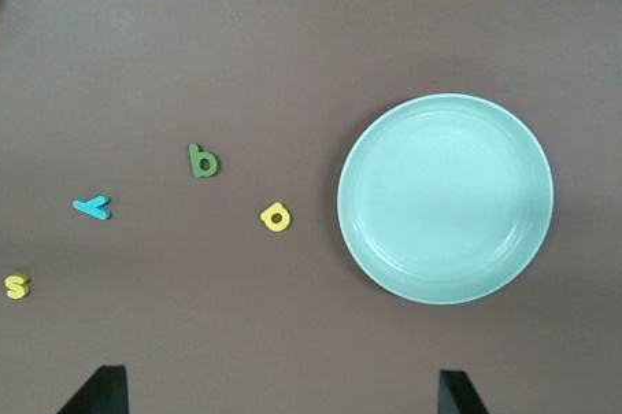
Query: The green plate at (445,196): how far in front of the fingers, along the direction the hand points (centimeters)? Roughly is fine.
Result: 35
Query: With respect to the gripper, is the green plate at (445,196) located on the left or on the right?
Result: right
